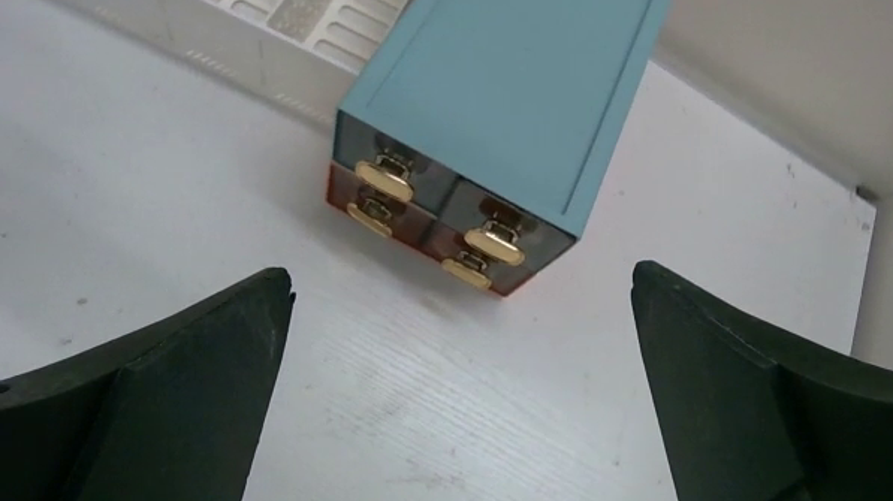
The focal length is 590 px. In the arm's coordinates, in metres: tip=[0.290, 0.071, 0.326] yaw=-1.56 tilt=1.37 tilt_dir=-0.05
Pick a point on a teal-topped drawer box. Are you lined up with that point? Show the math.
Teal-topped drawer box: at (483, 114)
Spot straight below the gripper: (350, 426)
Offset right in the picture ~ 0.052 m
Offset up in the picture ~ 0.165 m
Picture right, in the arm's axes = (cos(yaw), sin(yaw)) = (cos(-1.56), sin(-1.56)) = (0.011, -1.000)
Picture up, in the arm's axes = (-sin(yaw), cos(yaw)) = (1.000, 0.011)
Move = offset right * picture right + offset up * picture up = 0.052 * (0.011, -1.000) + 0.165 * (1.000, 0.011) = (0.166, -0.050) m
Goal = tip + move = (0.290, 0.071) + (0.166, -0.050) = (0.456, 0.021) m
Length of the move = sqrt(0.166**2 + (-0.050)**2) = 0.173 m
Lined up (within 0.02 m)? 0.173 >= 0.02, so no
